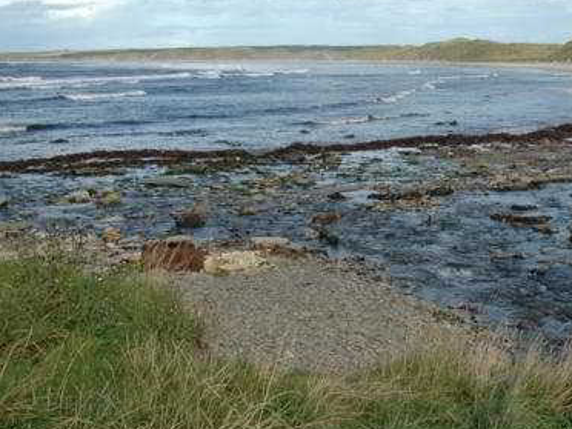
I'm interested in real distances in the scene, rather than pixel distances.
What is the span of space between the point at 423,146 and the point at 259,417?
22.0 metres

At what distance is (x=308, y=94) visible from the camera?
183 ft

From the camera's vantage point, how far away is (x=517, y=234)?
13115 mm

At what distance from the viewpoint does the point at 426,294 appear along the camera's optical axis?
1009 centimetres

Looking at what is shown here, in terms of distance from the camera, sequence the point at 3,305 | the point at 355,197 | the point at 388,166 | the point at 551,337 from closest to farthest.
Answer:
1. the point at 3,305
2. the point at 551,337
3. the point at 355,197
4. the point at 388,166

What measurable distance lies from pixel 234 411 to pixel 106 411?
28.3 inches

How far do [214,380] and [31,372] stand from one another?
1.26 m

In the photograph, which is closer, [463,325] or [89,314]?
[89,314]

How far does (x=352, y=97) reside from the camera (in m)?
52.1

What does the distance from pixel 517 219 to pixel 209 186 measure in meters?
8.58

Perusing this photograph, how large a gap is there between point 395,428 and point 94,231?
1091 cm

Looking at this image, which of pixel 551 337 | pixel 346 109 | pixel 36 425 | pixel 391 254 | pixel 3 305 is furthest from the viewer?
pixel 346 109

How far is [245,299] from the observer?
9803mm

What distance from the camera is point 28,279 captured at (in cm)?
711

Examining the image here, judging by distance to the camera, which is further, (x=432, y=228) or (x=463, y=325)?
(x=432, y=228)

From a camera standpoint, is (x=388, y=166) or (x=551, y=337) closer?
(x=551, y=337)

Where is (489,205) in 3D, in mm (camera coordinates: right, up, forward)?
(4597, 196, 15719)

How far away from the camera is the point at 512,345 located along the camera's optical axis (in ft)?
25.8

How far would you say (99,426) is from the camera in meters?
4.34

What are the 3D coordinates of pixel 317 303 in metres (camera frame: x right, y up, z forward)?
(0.44, -1.17, 9.58)

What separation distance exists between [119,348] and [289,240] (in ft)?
24.0

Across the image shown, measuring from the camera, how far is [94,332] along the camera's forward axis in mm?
6541

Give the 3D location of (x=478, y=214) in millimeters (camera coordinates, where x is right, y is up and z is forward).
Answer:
(4110, -11, 14879)
